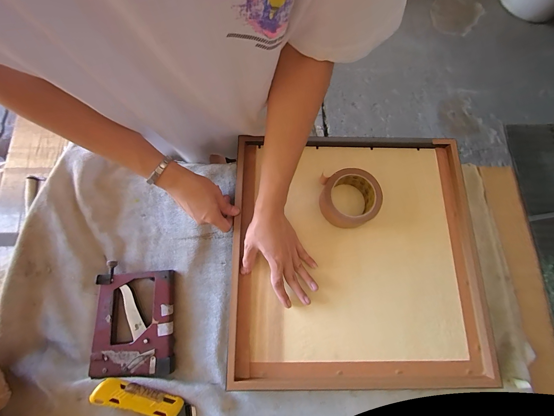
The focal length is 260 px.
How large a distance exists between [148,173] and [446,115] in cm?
166.7

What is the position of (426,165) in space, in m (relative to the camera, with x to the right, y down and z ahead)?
(0.312, -0.088, 0.531)

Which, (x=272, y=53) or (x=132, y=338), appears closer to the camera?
(x=272, y=53)

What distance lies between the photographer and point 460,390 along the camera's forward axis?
425 millimetres

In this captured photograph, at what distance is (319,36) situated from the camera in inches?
10.68

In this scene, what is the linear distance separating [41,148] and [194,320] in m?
0.448

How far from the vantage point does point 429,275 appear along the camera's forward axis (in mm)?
466

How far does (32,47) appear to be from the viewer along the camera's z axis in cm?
21.1

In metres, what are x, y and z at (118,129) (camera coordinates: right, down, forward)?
(-0.213, -0.105, 0.343)

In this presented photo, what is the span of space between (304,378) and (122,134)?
46.9 centimetres

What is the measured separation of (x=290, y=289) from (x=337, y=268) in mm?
97

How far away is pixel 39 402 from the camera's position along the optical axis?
39.7 centimetres

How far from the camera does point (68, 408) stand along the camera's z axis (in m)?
0.384

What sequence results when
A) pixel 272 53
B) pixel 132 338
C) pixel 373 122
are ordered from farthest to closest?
pixel 373 122 > pixel 132 338 > pixel 272 53

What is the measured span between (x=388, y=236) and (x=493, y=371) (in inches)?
10.52

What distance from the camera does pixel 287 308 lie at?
44.0 centimetres

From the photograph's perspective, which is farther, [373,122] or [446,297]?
[373,122]

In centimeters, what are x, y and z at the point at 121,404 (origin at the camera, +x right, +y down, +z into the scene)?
(-22.7, 28.7, 37.3)

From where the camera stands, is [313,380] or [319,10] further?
[313,380]

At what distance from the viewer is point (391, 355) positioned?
1.412ft

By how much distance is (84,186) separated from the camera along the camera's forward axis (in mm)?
474

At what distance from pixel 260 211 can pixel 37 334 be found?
419 mm

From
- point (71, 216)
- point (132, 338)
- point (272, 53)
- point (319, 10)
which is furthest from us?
point (71, 216)
